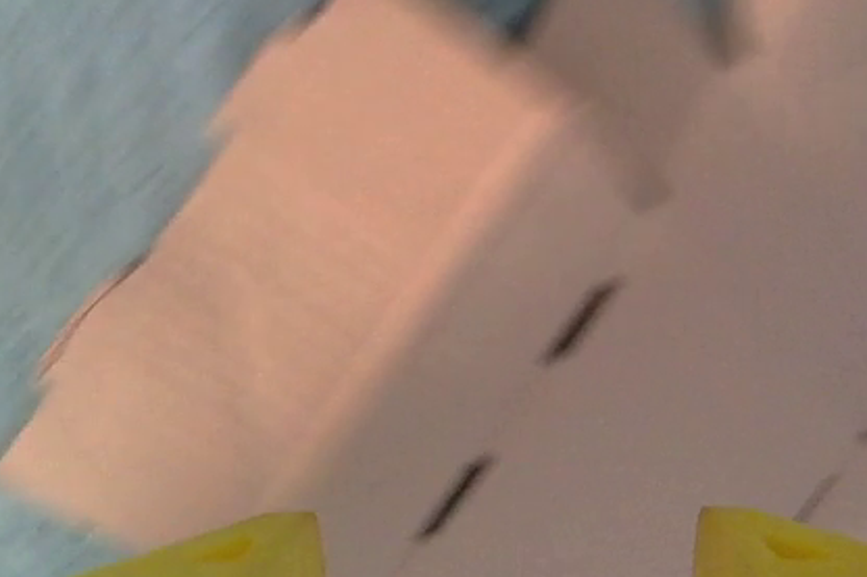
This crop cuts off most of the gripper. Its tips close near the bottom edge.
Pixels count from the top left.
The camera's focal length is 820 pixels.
- Estimate depth: the box seen at (x=609, y=267). Tell me briefly.
- I'd estimate 178 millimeters.
- What direction, left or right, puts the gripper in line with the box seen at (x=609, y=267)? Tell me briefly.
- Right!
